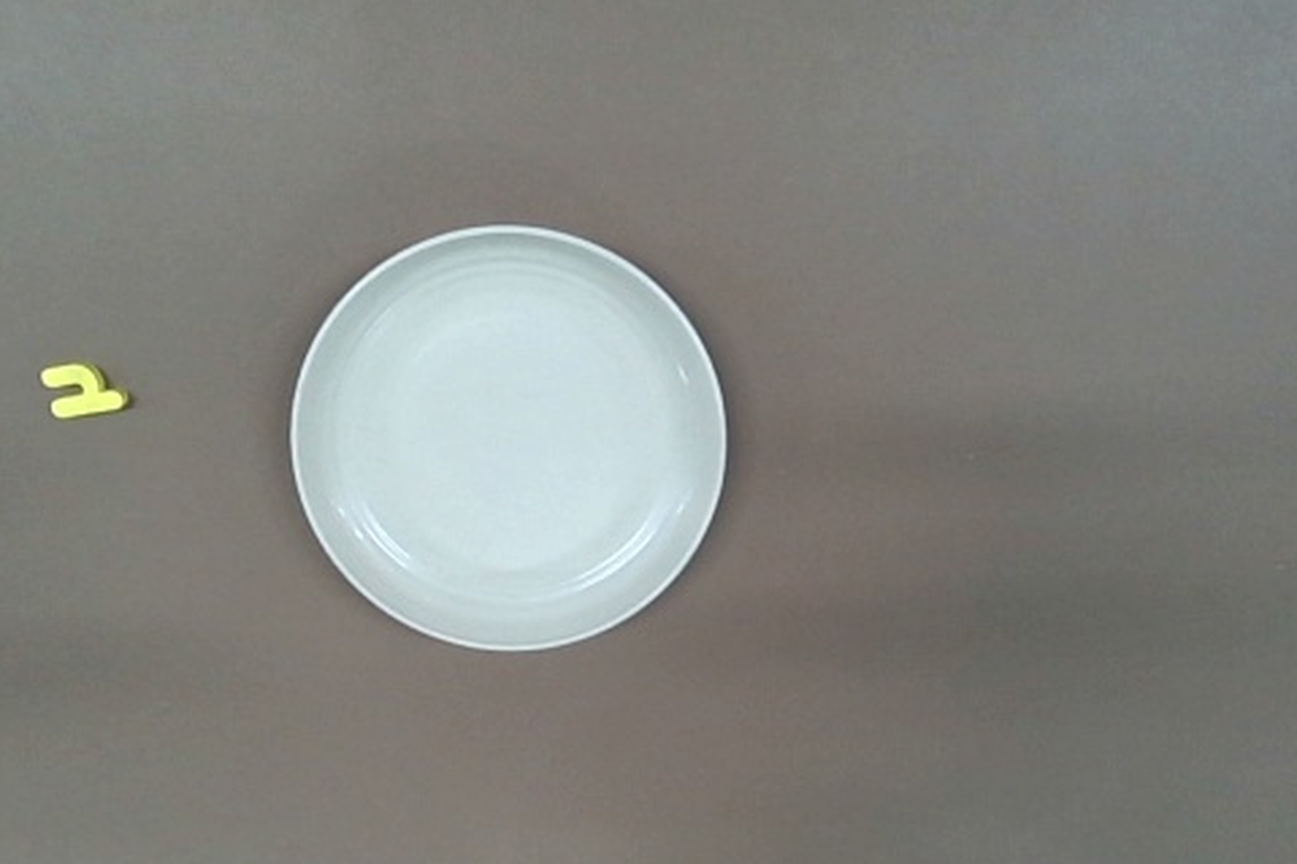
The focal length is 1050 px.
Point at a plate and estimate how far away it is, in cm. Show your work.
Pixel: (513, 418)
Endpoints: (291, 437), (724, 437)
Size in pixels = 724 − 291 = 433 px
Real size ≈ 19.8 cm
Distance from the camera = focal length × real size ÷ size in pixels = 1050 × 19.8 ÷ 433 = 48.0 cm
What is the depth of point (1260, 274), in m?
0.488
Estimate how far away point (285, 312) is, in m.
0.480
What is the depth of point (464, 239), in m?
0.451
